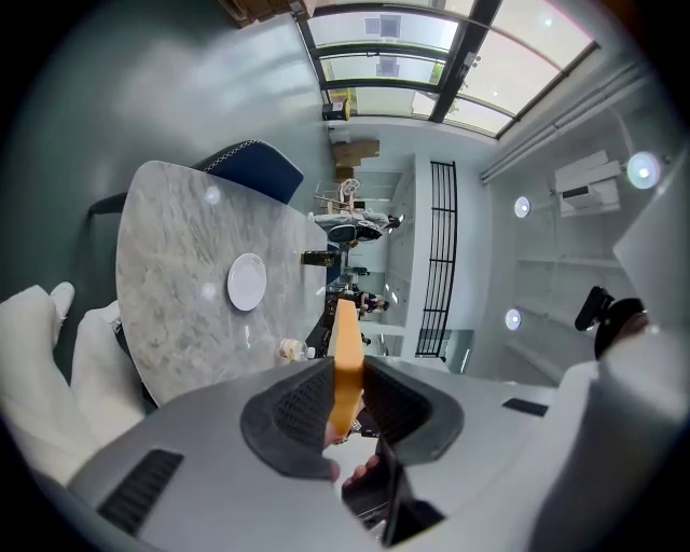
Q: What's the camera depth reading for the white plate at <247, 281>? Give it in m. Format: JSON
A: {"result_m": 0.40}
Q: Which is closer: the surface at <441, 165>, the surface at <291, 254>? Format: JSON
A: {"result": "surface at <291, 254>"}
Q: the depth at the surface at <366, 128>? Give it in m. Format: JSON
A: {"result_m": 2.84}
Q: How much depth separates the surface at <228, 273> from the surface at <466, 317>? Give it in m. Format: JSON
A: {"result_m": 3.98}
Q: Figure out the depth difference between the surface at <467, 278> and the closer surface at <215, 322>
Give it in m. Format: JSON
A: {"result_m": 3.86}
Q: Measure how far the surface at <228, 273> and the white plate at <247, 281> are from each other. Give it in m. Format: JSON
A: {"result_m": 0.07}
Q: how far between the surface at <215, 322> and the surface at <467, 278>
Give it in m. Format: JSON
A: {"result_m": 5.38}
